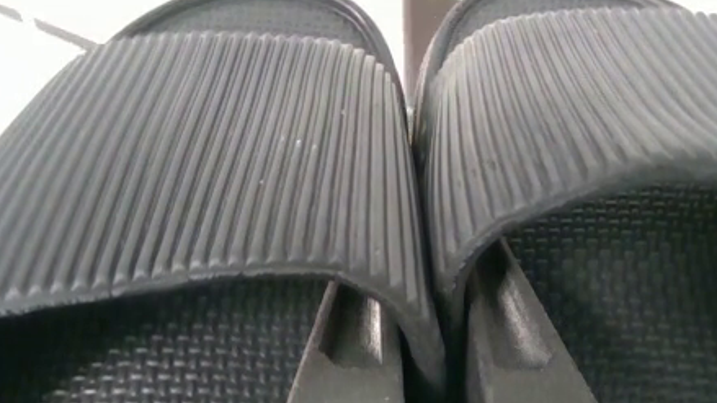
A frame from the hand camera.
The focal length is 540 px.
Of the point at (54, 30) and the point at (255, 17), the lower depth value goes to the point at (255, 17).
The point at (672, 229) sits 0.106 m from the camera.
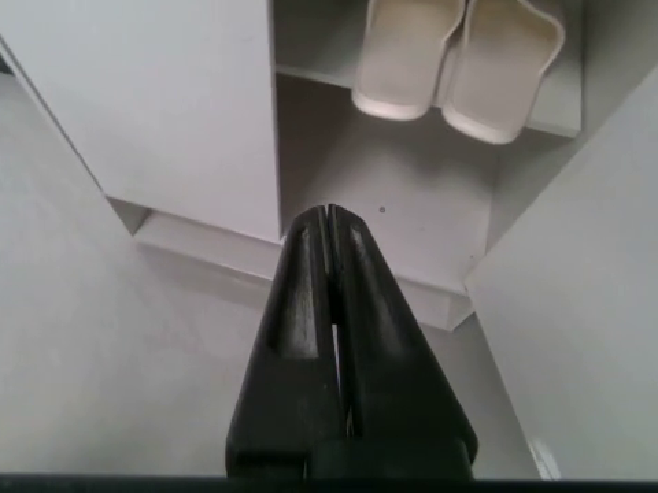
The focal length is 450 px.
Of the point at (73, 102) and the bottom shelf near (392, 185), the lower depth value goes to the point at (73, 102).
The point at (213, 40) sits 0.364 m from the camera.
